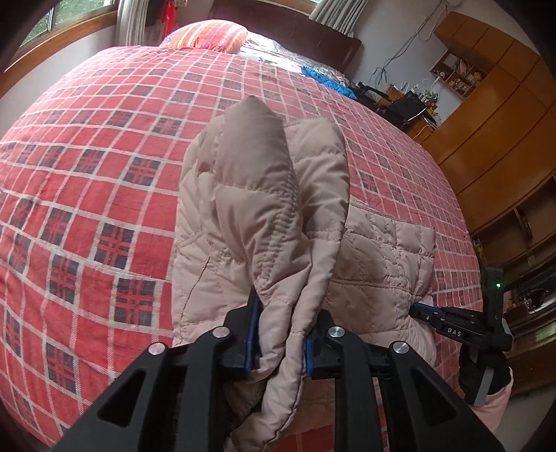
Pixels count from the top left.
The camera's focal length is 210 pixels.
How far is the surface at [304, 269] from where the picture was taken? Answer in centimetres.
roughly 9.8 centimetres

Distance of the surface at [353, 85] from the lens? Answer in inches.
roughly 81.2 inches

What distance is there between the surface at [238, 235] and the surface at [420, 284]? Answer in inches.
roughly 11.5 inches

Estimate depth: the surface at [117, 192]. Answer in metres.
roughly 0.193 metres

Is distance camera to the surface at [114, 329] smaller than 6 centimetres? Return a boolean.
false

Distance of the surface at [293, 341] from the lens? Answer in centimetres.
roughly 8.3 centimetres

